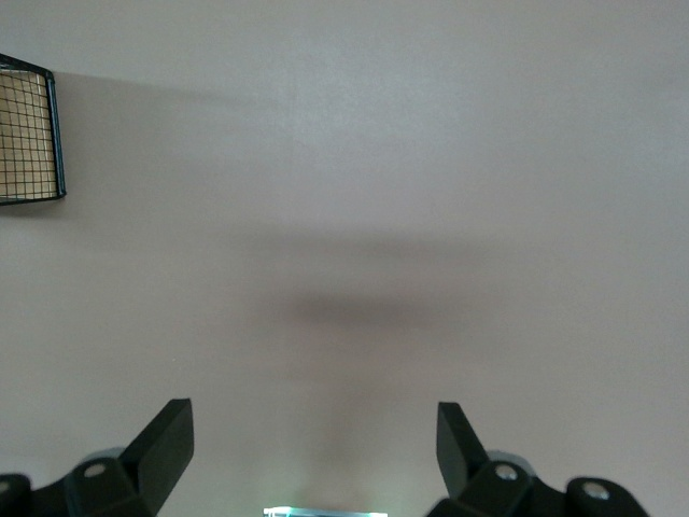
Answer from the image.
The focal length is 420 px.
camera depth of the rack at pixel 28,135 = 50.8 cm
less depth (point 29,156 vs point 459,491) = point 459,491
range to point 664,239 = 54.9 cm
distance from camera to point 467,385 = 60.1 cm
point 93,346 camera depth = 59.9 cm
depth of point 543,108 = 51.6 cm
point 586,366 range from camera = 59.1 cm
